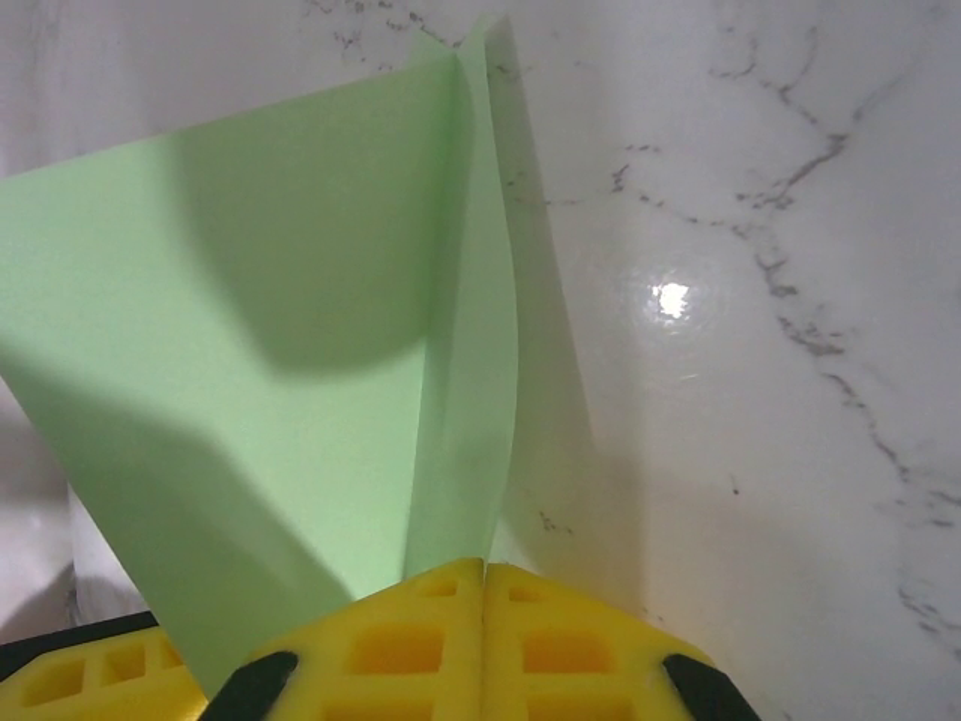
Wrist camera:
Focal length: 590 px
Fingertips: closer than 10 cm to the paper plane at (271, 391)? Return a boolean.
true
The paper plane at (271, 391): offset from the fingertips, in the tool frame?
3.7 cm to the left / 2.5 cm up / 2.0 cm forward
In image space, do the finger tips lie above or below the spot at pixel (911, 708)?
above
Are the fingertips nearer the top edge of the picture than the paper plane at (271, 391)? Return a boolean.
false
